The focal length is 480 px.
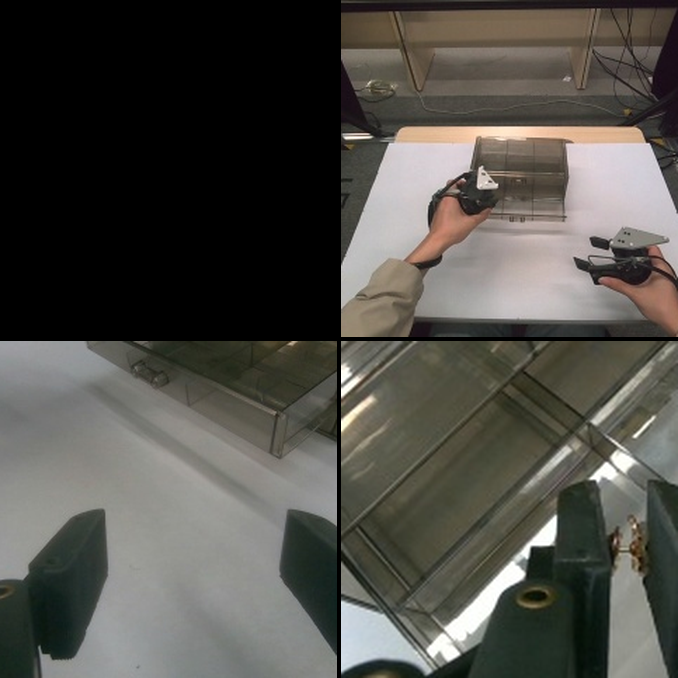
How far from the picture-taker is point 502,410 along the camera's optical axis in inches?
8.37

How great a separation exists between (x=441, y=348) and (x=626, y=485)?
0.333ft

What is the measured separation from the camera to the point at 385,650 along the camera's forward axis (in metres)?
0.191

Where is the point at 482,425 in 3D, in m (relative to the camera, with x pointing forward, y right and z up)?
(0.213, -0.011, 0.037)

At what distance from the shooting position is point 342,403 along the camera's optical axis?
0.323 ft

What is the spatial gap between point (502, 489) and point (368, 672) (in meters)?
0.137

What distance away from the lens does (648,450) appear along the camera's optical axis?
0.614ft

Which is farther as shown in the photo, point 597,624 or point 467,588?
point 467,588

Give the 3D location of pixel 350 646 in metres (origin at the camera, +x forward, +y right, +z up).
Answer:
(0.197, -0.059, -0.052)

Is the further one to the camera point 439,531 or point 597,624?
point 439,531

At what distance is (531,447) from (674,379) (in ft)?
0.223

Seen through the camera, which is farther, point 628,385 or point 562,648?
point 628,385

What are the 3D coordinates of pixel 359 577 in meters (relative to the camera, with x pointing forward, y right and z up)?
(0.131, -0.038, -0.017)

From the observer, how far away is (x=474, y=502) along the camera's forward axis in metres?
0.200

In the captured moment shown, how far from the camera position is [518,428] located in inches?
8.15

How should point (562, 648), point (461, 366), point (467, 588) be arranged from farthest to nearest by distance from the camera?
point (467, 588), point (461, 366), point (562, 648)

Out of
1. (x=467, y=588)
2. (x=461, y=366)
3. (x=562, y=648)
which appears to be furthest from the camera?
(x=467, y=588)

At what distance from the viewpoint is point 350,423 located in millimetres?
104

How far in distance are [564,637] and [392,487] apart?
7.5 cm

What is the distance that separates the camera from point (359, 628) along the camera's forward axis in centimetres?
19.9

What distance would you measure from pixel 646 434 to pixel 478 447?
0.235 ft

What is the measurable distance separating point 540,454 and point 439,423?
0.273ft

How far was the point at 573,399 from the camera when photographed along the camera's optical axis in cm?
20.2
